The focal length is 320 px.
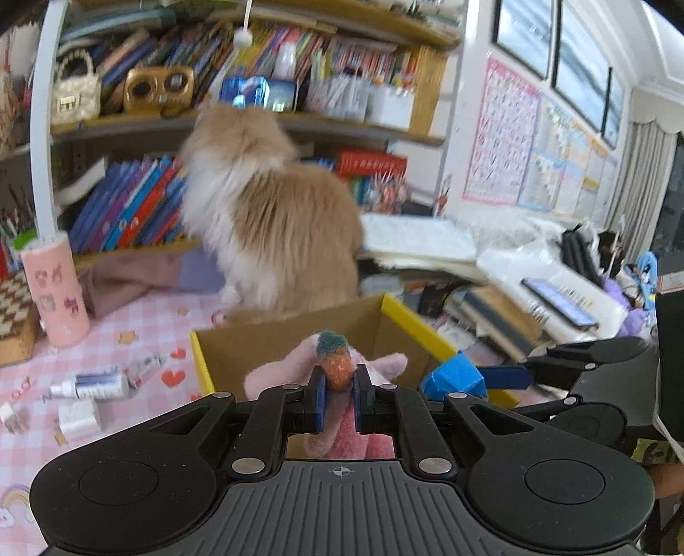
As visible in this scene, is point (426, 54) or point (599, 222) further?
point (599, 222)

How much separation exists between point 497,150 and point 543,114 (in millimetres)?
496

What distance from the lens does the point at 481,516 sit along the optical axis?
0.044 m

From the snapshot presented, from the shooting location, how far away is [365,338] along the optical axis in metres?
0.423

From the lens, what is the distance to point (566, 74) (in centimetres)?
120.3

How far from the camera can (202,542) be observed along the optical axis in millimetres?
37

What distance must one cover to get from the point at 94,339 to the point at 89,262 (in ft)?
0.712

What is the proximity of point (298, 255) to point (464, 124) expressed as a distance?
1.081 m

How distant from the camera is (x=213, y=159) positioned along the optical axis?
1.300 ft

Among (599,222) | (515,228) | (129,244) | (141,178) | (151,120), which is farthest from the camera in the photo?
(599,222)

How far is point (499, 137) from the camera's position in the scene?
124.0 cm

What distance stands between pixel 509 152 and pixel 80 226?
170.7 centimetres

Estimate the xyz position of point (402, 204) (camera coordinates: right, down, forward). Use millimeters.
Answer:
(160, -246, 827)

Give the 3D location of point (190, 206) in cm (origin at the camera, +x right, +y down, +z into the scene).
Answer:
(-23.3, -13.5, 43.3)

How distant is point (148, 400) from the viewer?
329 mm

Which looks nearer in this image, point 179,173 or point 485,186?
point 179,173

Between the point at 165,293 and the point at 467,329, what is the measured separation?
571 millimetres

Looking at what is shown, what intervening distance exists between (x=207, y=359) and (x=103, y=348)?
0.240m

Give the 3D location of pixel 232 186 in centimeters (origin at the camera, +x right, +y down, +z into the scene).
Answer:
(-15.6, -15.3, 41.3)

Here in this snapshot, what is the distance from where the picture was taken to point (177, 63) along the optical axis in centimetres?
45.0

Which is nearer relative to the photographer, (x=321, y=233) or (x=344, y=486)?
(x=344, y=486)

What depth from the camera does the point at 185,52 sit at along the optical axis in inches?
17.54

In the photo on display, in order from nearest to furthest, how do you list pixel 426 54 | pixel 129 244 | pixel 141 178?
pixel 141 178 < pixel 129 244 < pixel 426 54
